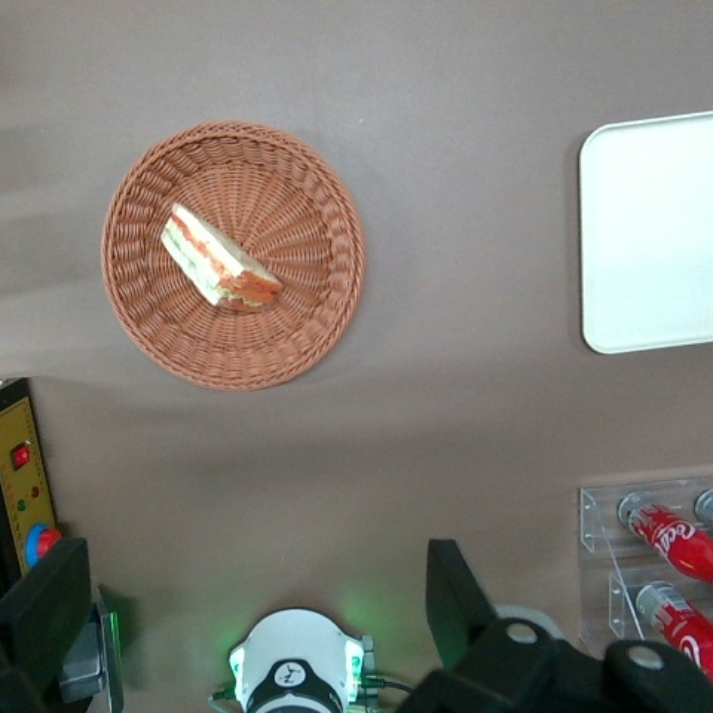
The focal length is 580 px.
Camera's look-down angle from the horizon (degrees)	77
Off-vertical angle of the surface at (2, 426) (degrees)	1
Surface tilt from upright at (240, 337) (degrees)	82
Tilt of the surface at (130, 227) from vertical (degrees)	44
